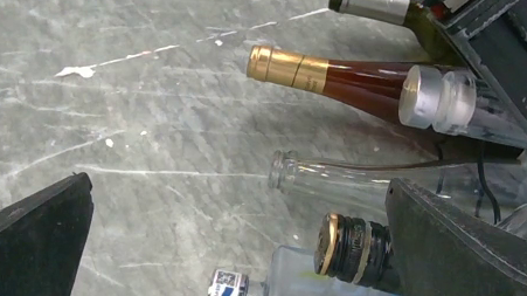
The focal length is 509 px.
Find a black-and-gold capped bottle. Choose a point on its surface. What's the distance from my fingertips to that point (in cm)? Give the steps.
Where the fingertips would meet: at (236, 191), depth ≈ 14.9 cm
Black-and-gold capped bottle: at (353, 248), depth ≈ 21.8 cm
Forward = object depth - fingertip depth = 21.8 - 14.9 = 6.9 cm
Right of the fingertips ≈ 4.8 cm
Down from the fingertips ≈ 3.3 cm
Distance = sqrt(forward^2 + right^2 + down^2) = sqrt(6.9^2 + 4.8^2 + 3.3^2) = 9.0 cm
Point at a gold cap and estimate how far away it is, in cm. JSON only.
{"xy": [289, 68], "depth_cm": 40.0}
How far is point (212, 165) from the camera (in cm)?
41.9
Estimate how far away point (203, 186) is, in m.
0.409
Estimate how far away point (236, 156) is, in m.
0.425
